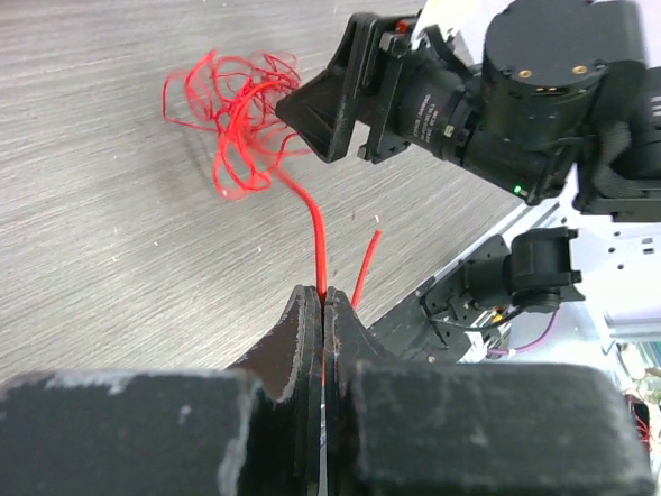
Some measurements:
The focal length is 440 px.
(1) Point [401, 130] — depth in centimetres?
Solution: 30.4cm.
(2) Hey, which is nearer the camera, point [407, 314] or point [196, 101]?
Solution: Point [196, 101].
(3) Distance of point [31, 346] from the lens in centimetres?
Solution: 30.0cm.
(4) Determine the distance from point [401, 130] to point [407, 314]. [centimetres]
Solution: 26.3cm.
(5) how far point [65, 340] from point [245, 312]
[centimetres]
Solution: 14.0cm.
